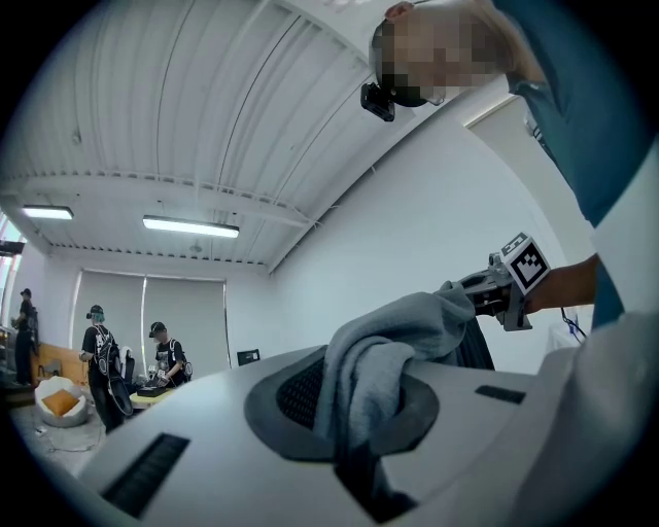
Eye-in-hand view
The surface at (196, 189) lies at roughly 1.1 metres from the camera.
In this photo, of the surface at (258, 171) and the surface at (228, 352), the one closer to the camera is the surface at (258, 171).
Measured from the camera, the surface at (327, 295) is 2.0 metres away.
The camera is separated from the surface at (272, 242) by 2.7 metres.
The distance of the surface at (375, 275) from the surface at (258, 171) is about 1.6 metres.
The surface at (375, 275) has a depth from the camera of 1.5 metres.
